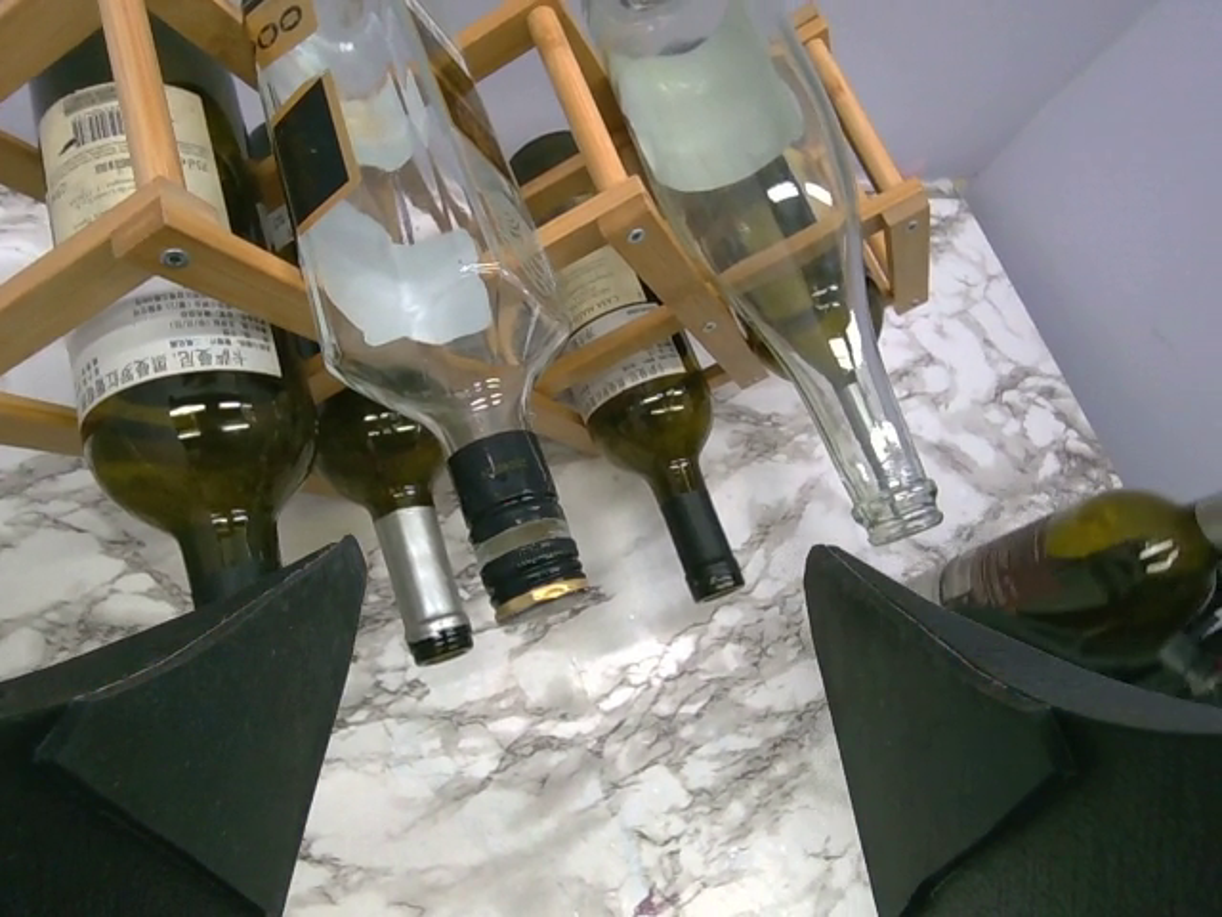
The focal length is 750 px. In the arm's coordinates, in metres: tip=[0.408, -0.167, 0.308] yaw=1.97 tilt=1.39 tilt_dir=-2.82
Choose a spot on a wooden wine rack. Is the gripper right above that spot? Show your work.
Wooden wine rack: at (163, 234)
Going straight down, the gripper lands at: (393, 752)
Gap right in the picture ≈ -0.104 m
Gap up in the picture ≈ 0.095 m
Picture right, in the arm's axes = (cos(yaw), sin(yaw)) = (cos(1.97), sin(1.97)) = (-0.389, 0.921)
Picture up, in the arm's axes = (-sin(yaw), cos(yaw)) = (-0.921, -0.389)
Move = gap right × picture right + gap up × picture up = -0.104 × (-0.389, 0.921) + 0.095 × (-0.921, -0.389) = (-0.047, -0.133) m
New position = tip + move = (0.408, -0.167) + (-0.047, -0.133) = (0.361, -0.300) m
Distance to move = √((-0.047)² + (-0.133)²) = 0.141 m
Lined up (within 0.02 m)? 0.141 ≥ 0.02, so no
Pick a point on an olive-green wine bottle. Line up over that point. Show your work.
Olive-green wine bottle: at (1100, 581)
Going straight down, the gripper lands at: (393, 752)
Gap right in the picture ≈ 0.317 m
Gap up in the picture ≈ 0.074 m
Picture right, in the arm's axes = (cos(yaw), sin(yaw)) = (cos(1.97), sin(1.97)) = (-0.389, 0.921)
Picture up, in the arm's axes = (-sin(yaw), cos(yaw)) = (-0.921, -0.389)
Move = gap right × picture right + gap up × picture up = 0.317 × (-0.389, 0.921) + 0.074 × (-0.921, -0.389) = (-0.191, 0.263) m
New position = tip + move = (0.408, -0.167) + (-0.191, 0.263) = (0.217, 0.096) m
Distance to move = √((-0.191)² + 0.263²) = 0.325 m
Lined up before the move (within 0.02 m)? 0.325 ≥ 0.02, so no
